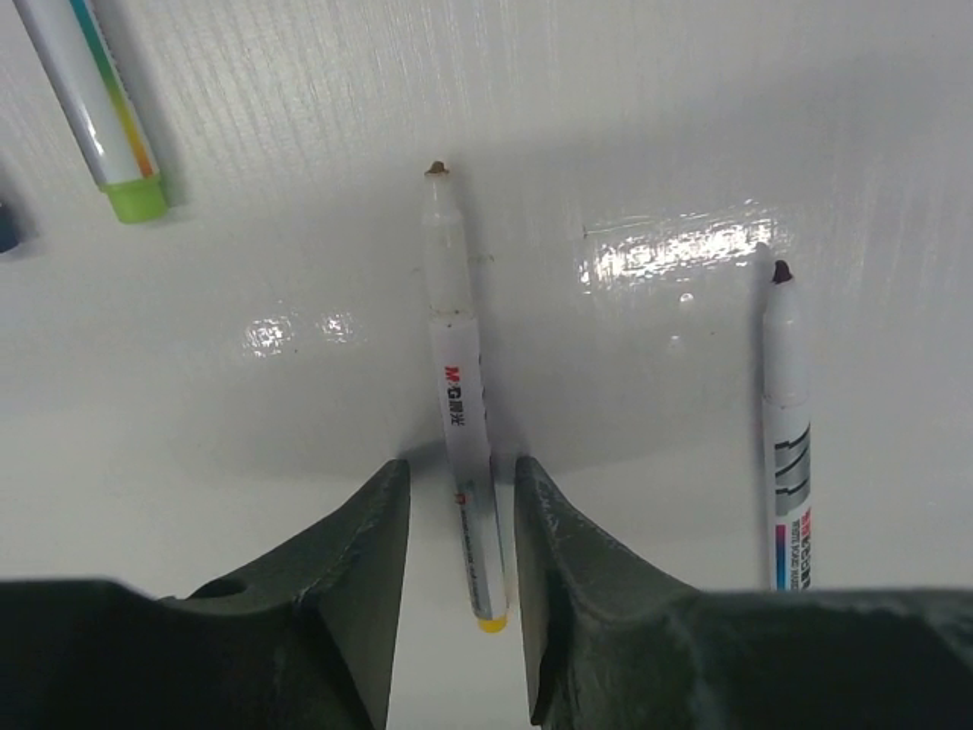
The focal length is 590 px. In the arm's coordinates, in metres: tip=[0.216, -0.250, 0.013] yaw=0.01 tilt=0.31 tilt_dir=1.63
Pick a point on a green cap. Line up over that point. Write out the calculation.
Green cap: pixel (137, 201)
Spot straight below the gripper: (461, 469)
Offset right in the picture ~ -0.057 m
Offset up in the picture ~ 0.069 m
Picture right, in the arm's axes = (cos(yaw), sin(yaw)) = (cos(0.01), sin(0.01)) = (1.000, 0.010)
Picture up, in the arm's axes = (-sin(yaw), cos(yaw)) = (-0.010, 1.000)
Move = offset right * picture right + offset up * picture up = -0.057 * (1.000, 0.010) + 0.069 * (-0.010, 1.000) = (-0.058, 0.068) m
New position = tip + move = (0.216, -0.250) + (-0.058, 0.068) = (0.158, -0.182) m
Length of the move = sqrt((-0.058)**2 + 0.068**2) = 0.089 m
Lined up before moving (within 0.02 m)? 0.089 >= 0.02, so no
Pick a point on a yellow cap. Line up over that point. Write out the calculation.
Yellow cap: pixel (491, 624)
Spot straight below the gripper: (461, 469)
Offset right in the picture ~ 0.008 m
Offset up in the picture ~ -0.057 m
Picture right, in the arm's axes = (cos(yaw), sin(yaw)) = (cos(0.01), sin(0.01)) = (1.000, 0.010)
Picture up, in the arm's axes = (-sin(yaw), cos(yaw)) = (-0.010, 1.000)
Move = offset right * picture right + offset up * picture up = 0.008 * (1.000, 0.010) + (-0.057) * (-0.010, 1.000) = (0.009, -0.057) m
New position = tip + move = (0.216, -0.250) + (0.009, -0.057) = (0.225, -0.307) m
Length of the move = sqrt(0.009**2 + (-0.057)**2) = 0.058 m
Lined up before moving (within 0.02 m)? 0.058 >= 0.02, so no
